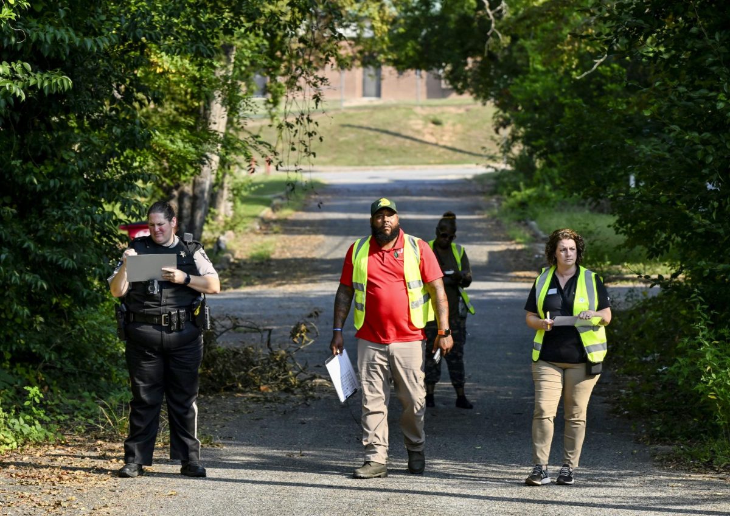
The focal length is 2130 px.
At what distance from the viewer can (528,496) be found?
13594mm

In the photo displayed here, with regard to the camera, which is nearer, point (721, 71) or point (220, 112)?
point (721, 71)

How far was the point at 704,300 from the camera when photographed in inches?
671

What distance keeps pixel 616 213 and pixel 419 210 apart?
46.6 meters

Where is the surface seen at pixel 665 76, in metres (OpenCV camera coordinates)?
(2.67, -1.61, 18.91)

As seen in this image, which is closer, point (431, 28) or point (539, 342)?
point (539, 342)

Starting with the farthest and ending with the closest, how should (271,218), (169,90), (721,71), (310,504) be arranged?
(271,218) > (169,90) > (721,71) > (310,504)

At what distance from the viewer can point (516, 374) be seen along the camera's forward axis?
76.8 ft

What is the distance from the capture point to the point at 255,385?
21.8 metres

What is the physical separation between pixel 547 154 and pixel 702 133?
78.7ft

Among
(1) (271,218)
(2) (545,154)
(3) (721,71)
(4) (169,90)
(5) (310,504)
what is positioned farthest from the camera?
(1) (271,218)

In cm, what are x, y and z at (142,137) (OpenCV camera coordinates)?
(-202, -109, 1925)

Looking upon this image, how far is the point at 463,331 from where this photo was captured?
65.6 ft

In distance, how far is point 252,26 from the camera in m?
22.1

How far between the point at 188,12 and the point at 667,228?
16.6ft

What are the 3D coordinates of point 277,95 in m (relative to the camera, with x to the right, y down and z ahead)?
(-1.79, -3.32, 43.59)

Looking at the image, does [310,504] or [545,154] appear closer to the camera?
[310,504]

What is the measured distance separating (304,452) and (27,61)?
4103mm

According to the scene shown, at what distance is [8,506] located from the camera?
1292 cm

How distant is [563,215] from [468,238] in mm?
4860

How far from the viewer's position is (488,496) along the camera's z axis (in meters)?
13.6

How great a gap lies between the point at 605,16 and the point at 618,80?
5821 millimetres

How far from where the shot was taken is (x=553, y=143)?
3778cm
